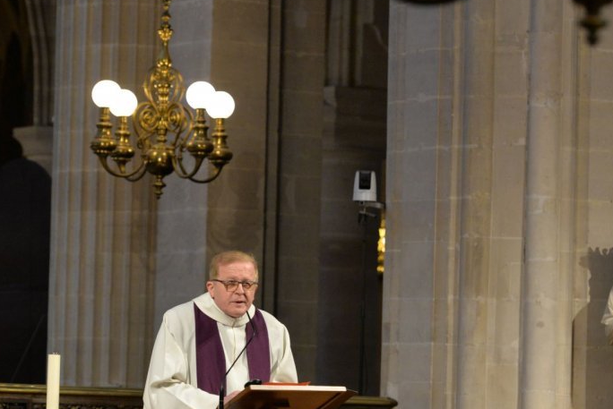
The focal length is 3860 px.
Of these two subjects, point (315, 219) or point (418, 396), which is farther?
point (315, 219)

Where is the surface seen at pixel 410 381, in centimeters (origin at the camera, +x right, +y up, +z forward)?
(62, -106, 2310)

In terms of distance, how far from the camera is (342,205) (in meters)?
36.9

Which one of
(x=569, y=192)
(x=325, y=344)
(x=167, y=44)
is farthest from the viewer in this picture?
(x=325, y=344)

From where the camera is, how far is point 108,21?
30.8 metres

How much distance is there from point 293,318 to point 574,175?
784 centimetres

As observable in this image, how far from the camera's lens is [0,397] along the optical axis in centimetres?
2474

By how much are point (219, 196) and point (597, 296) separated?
21.8 ft

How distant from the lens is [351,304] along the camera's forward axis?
35896 millimetres

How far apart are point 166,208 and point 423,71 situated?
617 centimetres

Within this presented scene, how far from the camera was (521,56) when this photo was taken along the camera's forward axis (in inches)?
898

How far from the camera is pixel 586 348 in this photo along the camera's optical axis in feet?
73.9

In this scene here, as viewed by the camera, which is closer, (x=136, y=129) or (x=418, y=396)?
(x=418, y=396)

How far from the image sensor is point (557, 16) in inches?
895

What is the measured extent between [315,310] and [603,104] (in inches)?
312

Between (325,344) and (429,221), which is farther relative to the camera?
(325,344)

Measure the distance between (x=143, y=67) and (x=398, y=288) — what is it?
8015mm

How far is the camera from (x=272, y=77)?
2983 cm

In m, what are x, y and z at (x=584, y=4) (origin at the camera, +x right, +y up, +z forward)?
(0.68, 0.49, 9.49)

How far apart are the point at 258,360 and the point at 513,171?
6272 mm

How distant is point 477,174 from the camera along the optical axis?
22.7 m

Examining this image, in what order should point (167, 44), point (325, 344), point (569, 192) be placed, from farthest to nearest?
point (325, 344) > point (167, 44) > point (569, 192)

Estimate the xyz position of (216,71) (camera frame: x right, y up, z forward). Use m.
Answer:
(-0.67, 1.00, 28.84)
